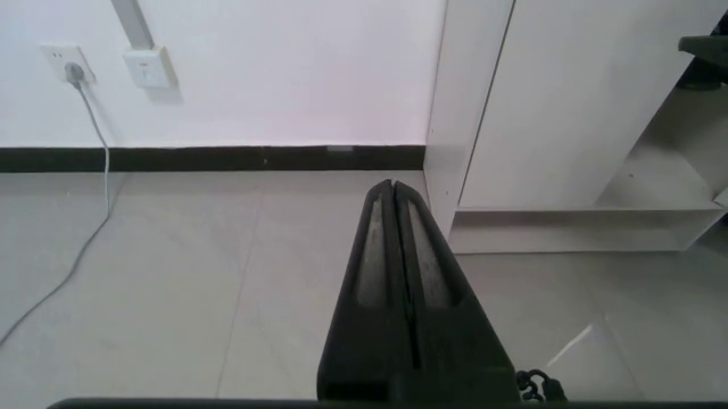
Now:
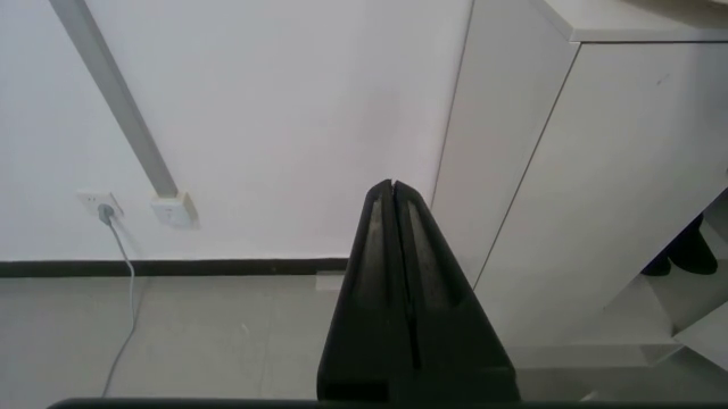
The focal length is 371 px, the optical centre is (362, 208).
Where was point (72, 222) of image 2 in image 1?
[38, 90]
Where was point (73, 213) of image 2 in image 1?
[39, 76]
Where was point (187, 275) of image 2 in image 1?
[168, 170]
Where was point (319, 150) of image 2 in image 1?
out of view
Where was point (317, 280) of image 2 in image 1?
[314, 175]
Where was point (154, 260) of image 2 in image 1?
[132, 149]
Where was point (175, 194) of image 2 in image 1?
[151, 46]
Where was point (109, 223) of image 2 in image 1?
[79, 88]
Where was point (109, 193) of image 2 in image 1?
[77, 47]
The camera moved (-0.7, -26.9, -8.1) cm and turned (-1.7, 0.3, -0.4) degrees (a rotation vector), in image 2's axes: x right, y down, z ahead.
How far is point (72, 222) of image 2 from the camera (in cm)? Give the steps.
In image 1: (38, 90)
Lens distortion: small
Without the rotation = (38, 90) rotated by (1.7, -0.3, 0.4) degrees = (32, 75)
Parallax in y = 75 - 222 = -147 px
Pixels from centre = 75 - 208 = -133 px
Depth = (focal length × move down - pixels from centre × move ahead) / parallax = (371 × (-26.9) - (-133) × (-8.1)) / (-147) = (-9979.9 - 1077.3) / (-147) = -11057.2 / (-147) = 75.2 cm
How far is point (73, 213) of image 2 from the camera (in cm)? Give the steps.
In image 1: (39, 76)
Lens distortion: small
Without the rotation = (39, 76) rotated by (1.7, -0.3, 0.4) degrees = (33, 61)
Parallax in y = 61 - 213 = -152 px
Pixels from centre = 61 - 208 = -147 px
Depth = (focal length × move down - pixels from centre × move ahead) / parallax = (371 × (-26.9) - (-147) × (-8.1)) / (-152) = (-9979.9 - 1190.7) / (-152) = -11170.6 / (-152) = 73.5 cm
